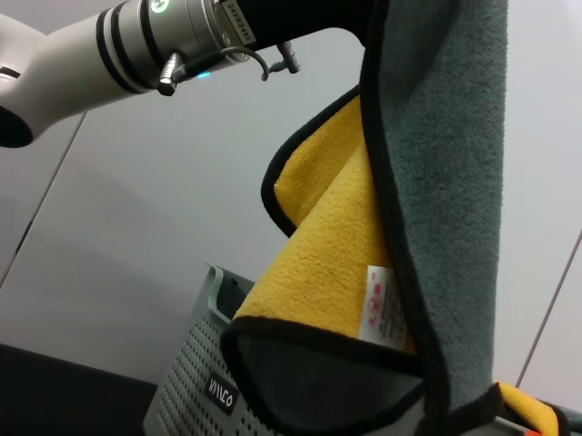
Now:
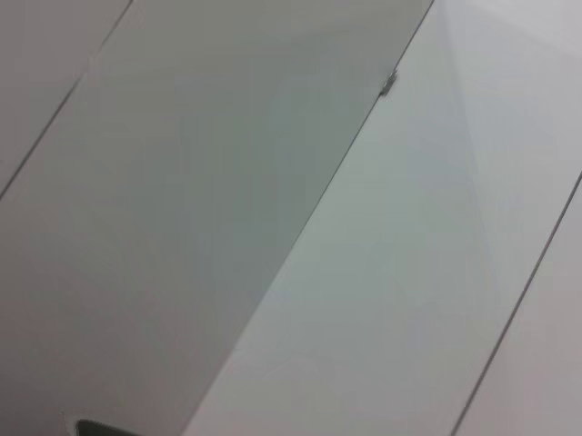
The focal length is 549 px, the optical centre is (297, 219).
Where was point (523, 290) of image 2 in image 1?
out of view
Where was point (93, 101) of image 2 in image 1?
out of view
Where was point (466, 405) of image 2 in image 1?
out of view
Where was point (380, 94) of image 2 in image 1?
out of view
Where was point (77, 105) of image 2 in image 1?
out of view
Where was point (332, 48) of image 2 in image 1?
out of view
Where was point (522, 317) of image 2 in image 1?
out of view
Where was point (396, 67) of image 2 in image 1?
out of view
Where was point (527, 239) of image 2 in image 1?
out of view
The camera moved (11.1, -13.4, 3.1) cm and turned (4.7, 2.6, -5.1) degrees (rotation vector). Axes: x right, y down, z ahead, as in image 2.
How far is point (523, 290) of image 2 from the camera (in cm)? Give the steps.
Same point in image 1: out of view, so can't triangulate
Depth ≈ 60.3 cm
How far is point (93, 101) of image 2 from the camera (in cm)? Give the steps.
Same point in image 1: out of view, so can't triangulate
Depth ≈ 68.1 cm
